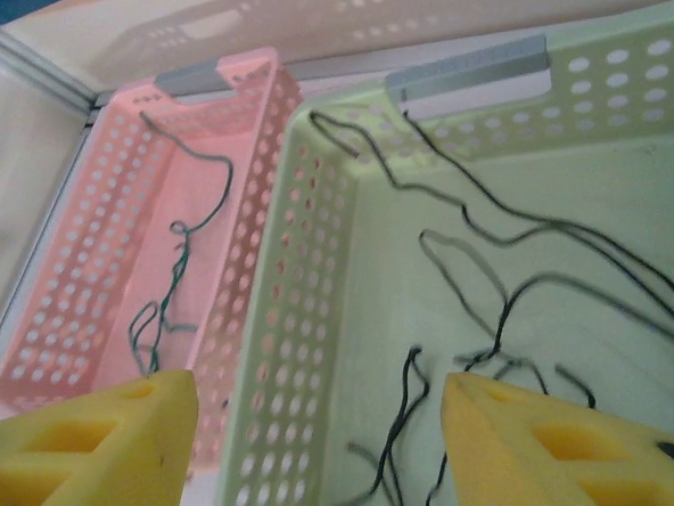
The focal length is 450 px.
Measured sideways from the fingers, the position of the pink basket at pixel (76, 267) is 0.214m left.
Along the tool axis, the green basket at pixel (327, 187) sits beyond the tool tip by 0.208m.
In the gripper's forward direction, the gap from the tips to the pink basket at pixel (76, 267) measures 0.269m.
